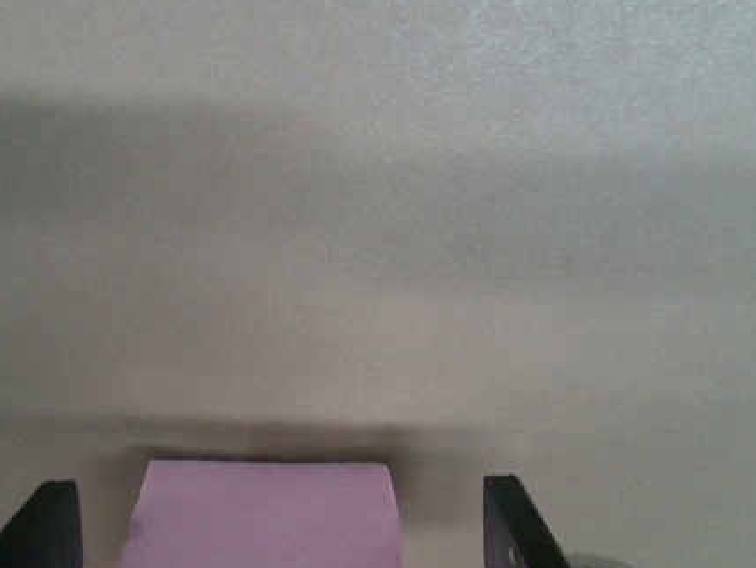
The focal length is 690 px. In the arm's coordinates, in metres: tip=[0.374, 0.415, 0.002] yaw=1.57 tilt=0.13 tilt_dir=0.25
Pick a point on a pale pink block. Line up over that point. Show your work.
Pale pink block: at (251, 561)
Where the gripper would land: (283, 487)
Error right in the picture ≈ -0.006 m
Error up in the picture ≈ 0.002 m
Picture right, in the arm's axes = (cos(yaw), sin(yaw)) = (cos(1.57), sin(1.57)) = (0.001, 1.000)
Picture up, in the arm's axes = (-sin(yaw), cos(yaw)) = (-1.000, 0.001)
Move = error right × picture right + error up × picture up = -0.006 × (0.001, 1.000) + 0.002 × (-1.000, 0.001) = (-0.002, -0.006) m
Target = tip + move = (0.374, 0.415) + (-0.002, -0.006) = (0.372, 0.409) m
Length of the move = √((-0.002)² + (-0.006)²) = 0.006 m
Lined up before the move (within 0.02 m)? 0.006 < 0.02, so yes
